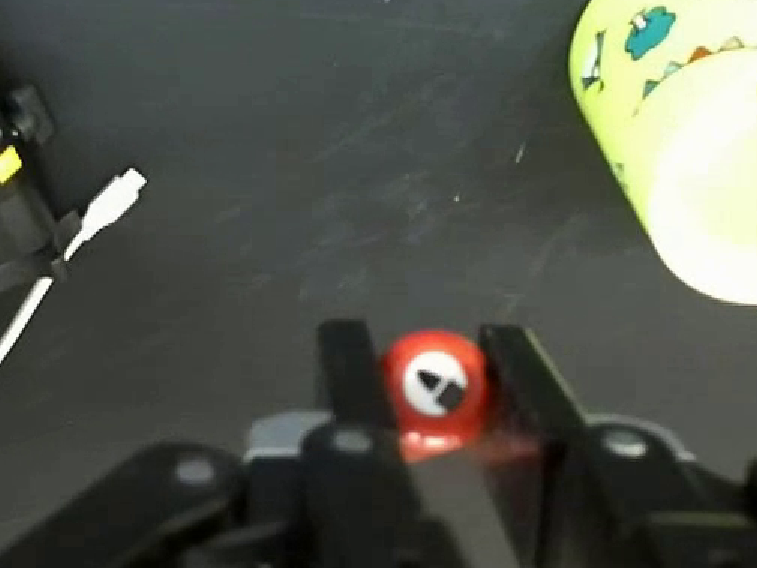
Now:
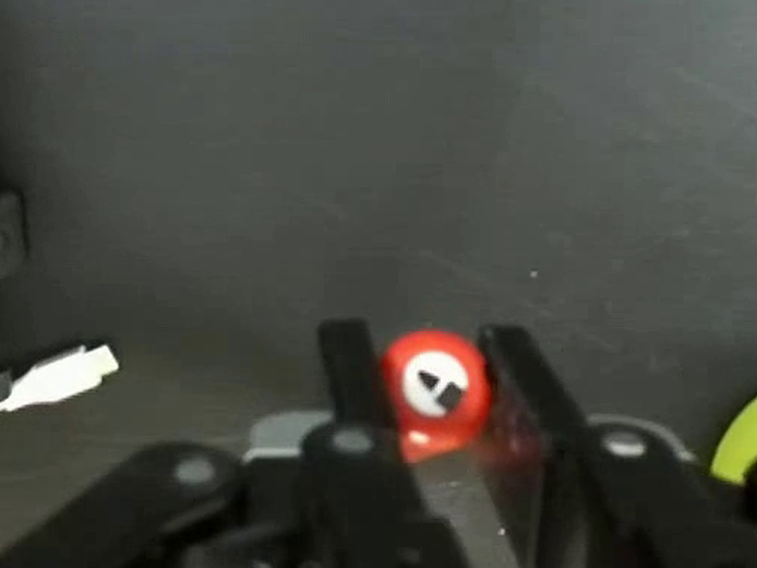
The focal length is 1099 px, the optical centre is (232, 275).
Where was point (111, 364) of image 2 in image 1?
[141, 180]
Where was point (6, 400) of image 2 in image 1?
[81, 233]
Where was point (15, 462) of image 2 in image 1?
[108, 281]
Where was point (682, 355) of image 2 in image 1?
[515, 17]
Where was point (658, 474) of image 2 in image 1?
on the gripper
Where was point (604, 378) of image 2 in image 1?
[471, 55]
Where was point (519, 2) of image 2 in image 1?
out of view
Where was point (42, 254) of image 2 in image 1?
[65, 120]
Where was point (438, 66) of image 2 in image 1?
out of view
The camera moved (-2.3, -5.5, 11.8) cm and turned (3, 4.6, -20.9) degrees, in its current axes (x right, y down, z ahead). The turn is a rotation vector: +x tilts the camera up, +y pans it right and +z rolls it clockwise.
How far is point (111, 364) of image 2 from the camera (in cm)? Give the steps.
In image 1: (141, 180)
Lens distortion: small
Corrected for the turn = (141, 180) rotated by (-3, -4.6, 20.9) degrees = (84, 194)
Parallax in y = 194 - 364 = -170 px
Pixels from centre = 194 - 275 = -81 px
Depth = (focal length · move down - pixels from centre · move ahead) / parallax = (1099 · (-5.5) - (-81) · 11.8) / (-170) = (-6044.5 - (-955.8)) / (-170) = -5088.7 / (-170) = 29.9 cm
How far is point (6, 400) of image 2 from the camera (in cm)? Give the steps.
In image 1: (81, 233)
Lens distortion: small
Corrected for the turn = (81, 233) rotated by (-3, -4.6, 20.9) degrees = (7, 221)
Parallax in y = 221 - 400 = -179 px
Pixels from centre = 221 - 275 = -54 px
Depth = (focal length · move down - pixels from centre · move ahead) / parallax = (1099 · (-5.5) - (-54) · 11.8) / (-179) = (-6044.5 - (-637.2)) / (-179) = -5407.3 / (-179) = 30.2 cm
